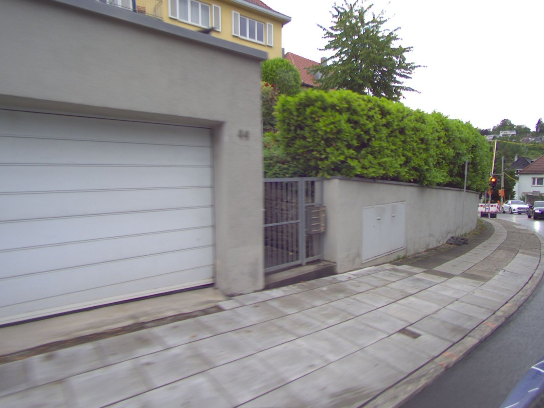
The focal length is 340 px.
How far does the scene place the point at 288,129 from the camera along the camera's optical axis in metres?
6.42

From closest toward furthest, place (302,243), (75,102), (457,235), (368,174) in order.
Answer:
(75,102), (302,243), (368,174), (457,235)

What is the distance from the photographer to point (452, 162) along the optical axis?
9910 millimetres

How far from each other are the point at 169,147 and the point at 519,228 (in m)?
18.6

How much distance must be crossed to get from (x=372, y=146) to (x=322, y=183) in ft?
4.17

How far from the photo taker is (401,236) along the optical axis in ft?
25.3

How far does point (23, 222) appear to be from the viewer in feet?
11.0

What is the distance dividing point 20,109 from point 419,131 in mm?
7503

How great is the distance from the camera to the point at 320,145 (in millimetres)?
6188

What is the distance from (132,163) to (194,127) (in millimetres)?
940

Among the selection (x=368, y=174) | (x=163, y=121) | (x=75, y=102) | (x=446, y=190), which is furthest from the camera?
(x=446, y=190)

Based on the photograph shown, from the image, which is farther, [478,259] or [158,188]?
[478,259]

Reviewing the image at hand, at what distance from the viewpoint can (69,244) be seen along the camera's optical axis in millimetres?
3599

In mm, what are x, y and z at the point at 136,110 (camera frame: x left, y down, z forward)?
(1478, -986, 3685)

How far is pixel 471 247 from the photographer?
9.75 metres

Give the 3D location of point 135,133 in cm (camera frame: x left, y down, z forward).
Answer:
(162, -81, 400)

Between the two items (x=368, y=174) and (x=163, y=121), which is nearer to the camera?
(x=163, y=121)

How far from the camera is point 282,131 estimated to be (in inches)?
257

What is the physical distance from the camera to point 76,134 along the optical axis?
3612 millimetres

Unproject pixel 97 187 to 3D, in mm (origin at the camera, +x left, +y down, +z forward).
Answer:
(1940, -174, 3748)

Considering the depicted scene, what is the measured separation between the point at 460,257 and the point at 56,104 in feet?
27.9

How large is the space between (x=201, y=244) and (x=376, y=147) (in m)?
3.81
